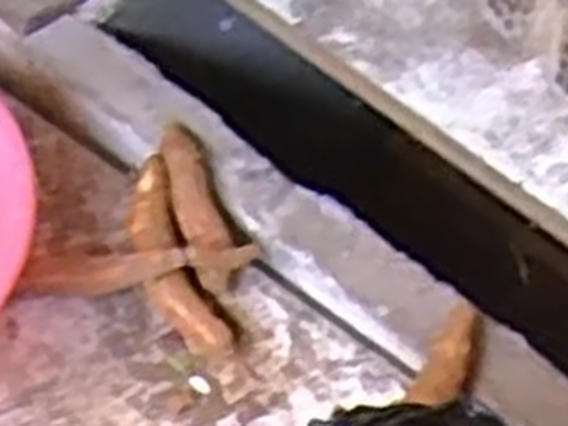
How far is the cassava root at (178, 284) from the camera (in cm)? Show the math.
Opposite edges: (139, 168), (218, 359)
Real size: about 17.5 cm
Apparent size = sqrt((218 - 139)^2 + (359 - 168)^2) = 207 px
Focal length: about 1370 px
Distance from the camera = focal length * real size / apparent size = 1370 * 17.5 / 207 = 115.8 cm
